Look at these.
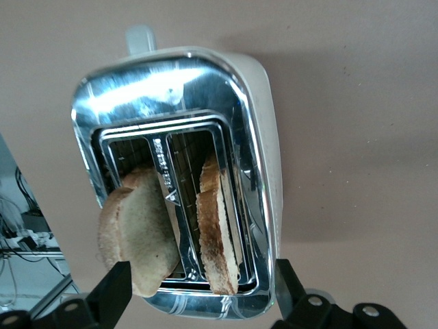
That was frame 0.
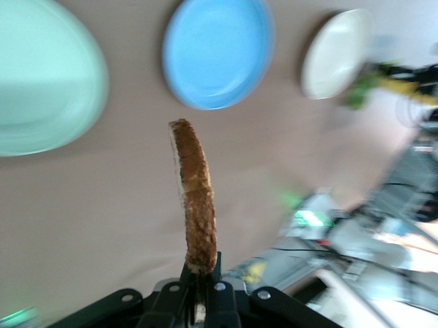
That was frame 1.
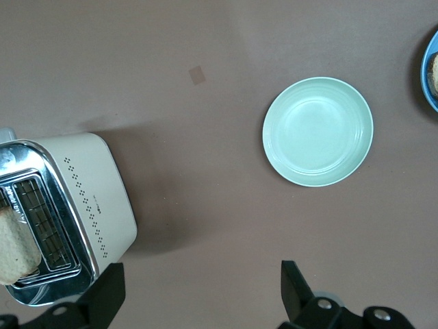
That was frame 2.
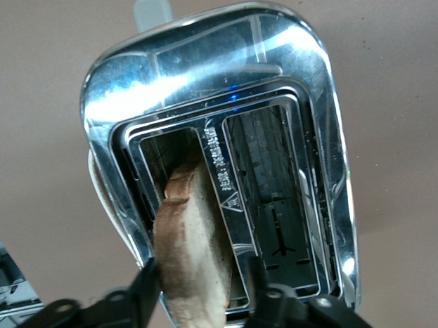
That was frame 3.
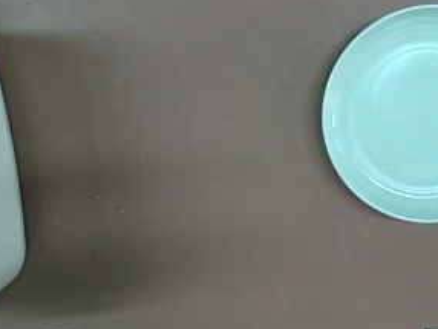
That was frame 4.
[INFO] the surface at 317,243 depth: 57.6 centimetres
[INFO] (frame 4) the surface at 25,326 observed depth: 62.9 centimetres
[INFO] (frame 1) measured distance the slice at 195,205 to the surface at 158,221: 53.8 centimetres
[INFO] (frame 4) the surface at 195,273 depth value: 59.7 centimetres
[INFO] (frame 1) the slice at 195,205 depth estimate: 11.7 centimetres
